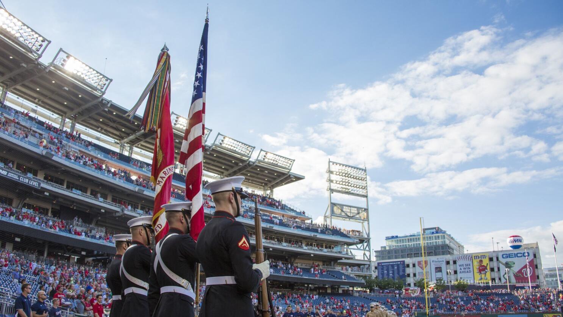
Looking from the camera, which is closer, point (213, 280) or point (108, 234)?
point (213, 280)

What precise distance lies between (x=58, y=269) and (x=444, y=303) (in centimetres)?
4496

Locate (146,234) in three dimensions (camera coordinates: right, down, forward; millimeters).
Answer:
(-1987, 1114, 5918)

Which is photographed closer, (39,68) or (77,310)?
(77,310)

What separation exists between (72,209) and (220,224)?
32887mm

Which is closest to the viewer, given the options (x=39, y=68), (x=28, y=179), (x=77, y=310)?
(x=77, y=310)

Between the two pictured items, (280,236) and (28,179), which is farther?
(280,236)

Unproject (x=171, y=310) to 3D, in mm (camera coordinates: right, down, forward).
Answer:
(-1165, 1600, 4254)

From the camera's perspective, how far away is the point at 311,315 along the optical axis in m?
14.4

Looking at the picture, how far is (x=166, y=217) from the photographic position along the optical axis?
4926 mm

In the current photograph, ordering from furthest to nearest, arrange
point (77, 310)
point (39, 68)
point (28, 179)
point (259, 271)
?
point (39, 68) > point (28, 179) > point (77, 310) > point (259, 271)

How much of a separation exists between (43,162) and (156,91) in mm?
26348

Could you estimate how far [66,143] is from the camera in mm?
32250

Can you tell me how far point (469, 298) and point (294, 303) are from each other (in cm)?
2595

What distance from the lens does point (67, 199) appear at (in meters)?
30.2

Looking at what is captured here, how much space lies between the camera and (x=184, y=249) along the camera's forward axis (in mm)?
4383

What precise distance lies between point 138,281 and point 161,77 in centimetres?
398

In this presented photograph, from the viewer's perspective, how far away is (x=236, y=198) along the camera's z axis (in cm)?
390

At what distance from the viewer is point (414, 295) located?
183 feet

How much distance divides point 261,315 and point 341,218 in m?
57.6

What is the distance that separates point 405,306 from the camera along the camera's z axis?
1897 inches

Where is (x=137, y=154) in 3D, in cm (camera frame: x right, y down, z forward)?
(-1597, -44, 4481)

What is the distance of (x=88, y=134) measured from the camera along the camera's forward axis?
3959 centimetres
